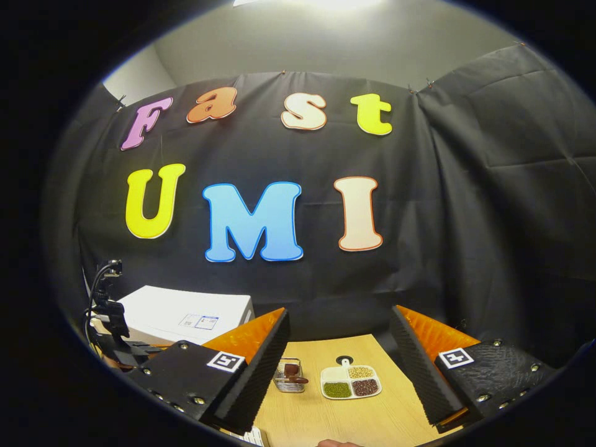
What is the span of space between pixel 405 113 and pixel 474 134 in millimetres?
385

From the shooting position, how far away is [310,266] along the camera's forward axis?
66.0 centimetres

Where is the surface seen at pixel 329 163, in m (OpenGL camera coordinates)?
(0.112, 0.253, -0.704)

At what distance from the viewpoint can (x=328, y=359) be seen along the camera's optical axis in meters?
0.480

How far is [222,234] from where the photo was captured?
65.1 cm

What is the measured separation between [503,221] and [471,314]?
41.7 cm

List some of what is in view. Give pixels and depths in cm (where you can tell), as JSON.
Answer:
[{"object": "microwave", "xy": [187, 310], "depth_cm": 41.3}, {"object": "brown-handled utensil", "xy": [289, 375], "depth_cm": 35.3}, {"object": "light wooden table", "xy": [337, 416]}]

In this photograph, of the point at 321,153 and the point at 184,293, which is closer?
the point at 184,293

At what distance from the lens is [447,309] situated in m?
0.567

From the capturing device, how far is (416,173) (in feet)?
2.289

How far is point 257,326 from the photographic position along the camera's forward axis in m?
0.119

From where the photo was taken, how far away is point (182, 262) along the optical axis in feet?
2.049

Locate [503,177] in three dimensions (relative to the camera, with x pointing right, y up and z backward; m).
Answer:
(0.674, 0.189, -0.381)

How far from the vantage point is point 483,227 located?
1.553 ft

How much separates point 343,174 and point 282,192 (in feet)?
0.783

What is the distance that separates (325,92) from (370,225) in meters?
0.729

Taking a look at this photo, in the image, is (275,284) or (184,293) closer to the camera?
(184,293)
